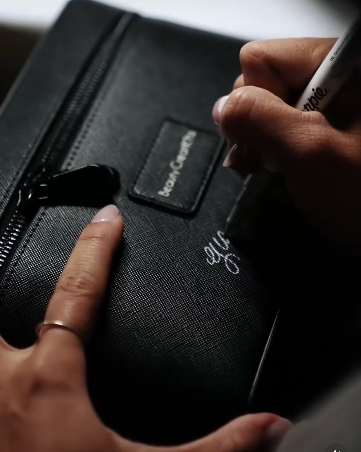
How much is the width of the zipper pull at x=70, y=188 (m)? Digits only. 0.017
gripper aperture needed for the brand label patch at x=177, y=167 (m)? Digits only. 0.034
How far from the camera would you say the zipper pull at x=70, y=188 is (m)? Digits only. 0.388
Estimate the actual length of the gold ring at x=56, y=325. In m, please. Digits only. 0.016
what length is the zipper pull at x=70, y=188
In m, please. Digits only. 0.050
